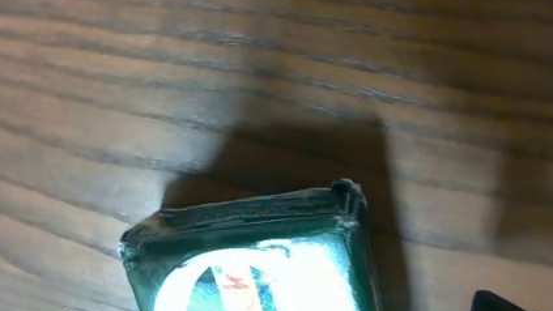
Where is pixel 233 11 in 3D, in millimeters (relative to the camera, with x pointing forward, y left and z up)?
(107, 11, 35)

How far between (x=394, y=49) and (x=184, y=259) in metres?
0.070

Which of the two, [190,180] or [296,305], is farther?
[190,180]

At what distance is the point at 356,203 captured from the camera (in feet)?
0.333

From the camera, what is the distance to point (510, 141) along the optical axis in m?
0.102

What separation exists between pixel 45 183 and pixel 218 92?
6.8 centimetres

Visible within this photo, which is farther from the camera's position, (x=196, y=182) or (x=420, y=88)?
(x=196, y=182)

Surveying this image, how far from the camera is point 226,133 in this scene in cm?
11.7

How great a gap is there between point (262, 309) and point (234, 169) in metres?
0.040

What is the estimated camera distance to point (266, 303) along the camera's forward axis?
0.097 metres

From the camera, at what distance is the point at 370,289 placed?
96mm

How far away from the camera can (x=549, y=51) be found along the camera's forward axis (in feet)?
0.312

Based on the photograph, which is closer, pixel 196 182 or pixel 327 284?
pixel 327 284

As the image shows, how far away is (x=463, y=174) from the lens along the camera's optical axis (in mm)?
106

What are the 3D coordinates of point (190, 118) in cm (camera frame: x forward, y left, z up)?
(11.7, 2.4, 1.0)

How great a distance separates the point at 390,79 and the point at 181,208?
0.070 meters

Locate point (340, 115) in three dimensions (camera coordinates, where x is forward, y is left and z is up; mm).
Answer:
(109, -16, 10)

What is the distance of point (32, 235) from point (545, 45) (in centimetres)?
16.0

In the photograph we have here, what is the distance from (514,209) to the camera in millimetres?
106

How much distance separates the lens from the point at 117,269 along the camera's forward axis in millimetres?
139

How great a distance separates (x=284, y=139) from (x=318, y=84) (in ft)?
0.055
